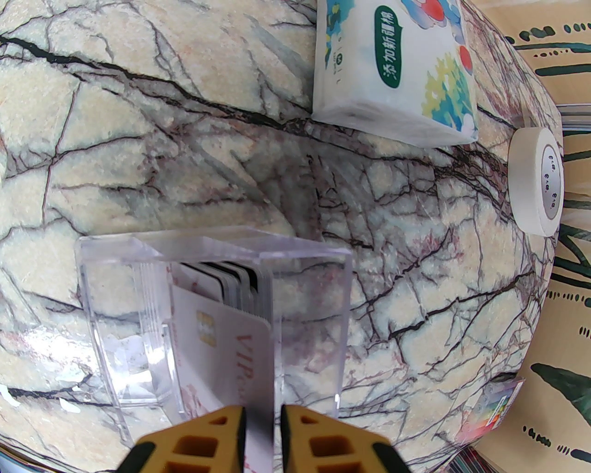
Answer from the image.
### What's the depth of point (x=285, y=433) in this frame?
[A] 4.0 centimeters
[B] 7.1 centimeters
B

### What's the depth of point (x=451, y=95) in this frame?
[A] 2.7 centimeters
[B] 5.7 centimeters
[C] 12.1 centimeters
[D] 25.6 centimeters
C

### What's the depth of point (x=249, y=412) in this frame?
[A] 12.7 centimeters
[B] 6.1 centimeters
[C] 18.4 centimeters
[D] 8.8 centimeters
D

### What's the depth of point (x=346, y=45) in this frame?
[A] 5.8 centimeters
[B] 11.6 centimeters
B

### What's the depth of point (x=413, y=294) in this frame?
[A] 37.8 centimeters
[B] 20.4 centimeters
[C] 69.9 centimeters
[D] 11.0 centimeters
B

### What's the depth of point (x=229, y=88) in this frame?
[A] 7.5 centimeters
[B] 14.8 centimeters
B

